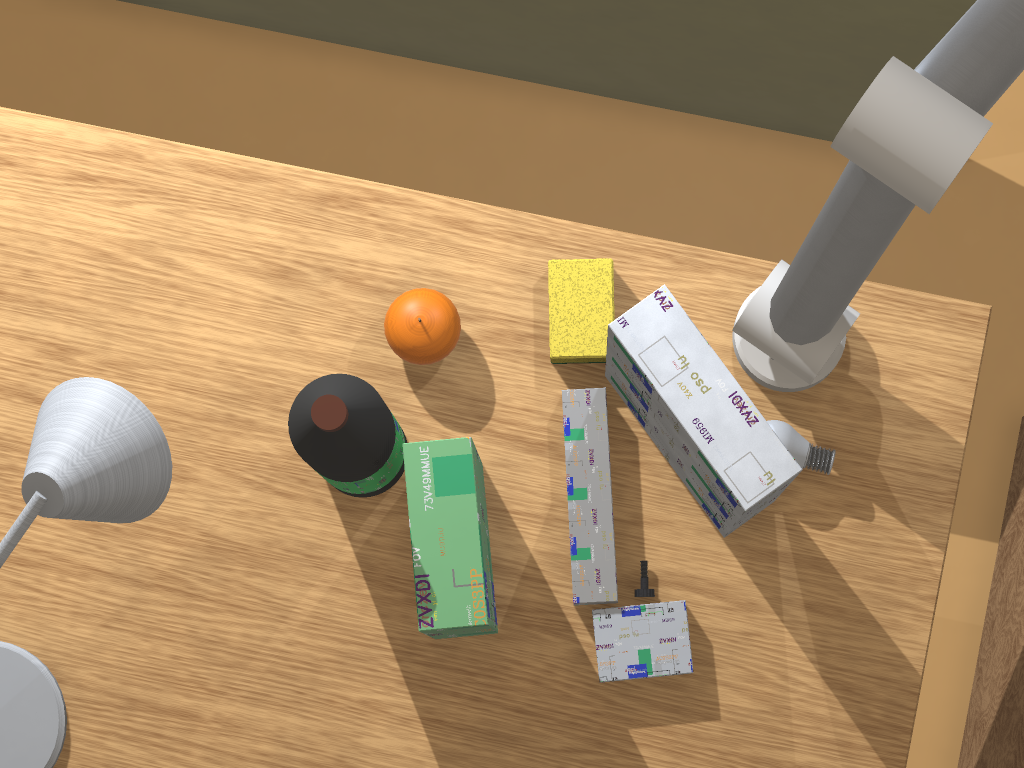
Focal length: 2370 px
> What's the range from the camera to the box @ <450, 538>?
approximately 6.7 ft
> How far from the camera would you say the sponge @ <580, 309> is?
approximately 7.4 ft
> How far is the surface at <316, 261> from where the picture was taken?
approximately 7.6 ft
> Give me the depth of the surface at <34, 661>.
approximately 7.4 ft
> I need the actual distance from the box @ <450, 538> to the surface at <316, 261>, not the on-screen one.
approximately 1.3 ft
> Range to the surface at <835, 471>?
approximately 7.5 ft
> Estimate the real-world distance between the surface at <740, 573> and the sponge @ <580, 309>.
approximately 1.0 ft
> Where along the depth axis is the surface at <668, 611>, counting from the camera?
approximately 7.3 ft
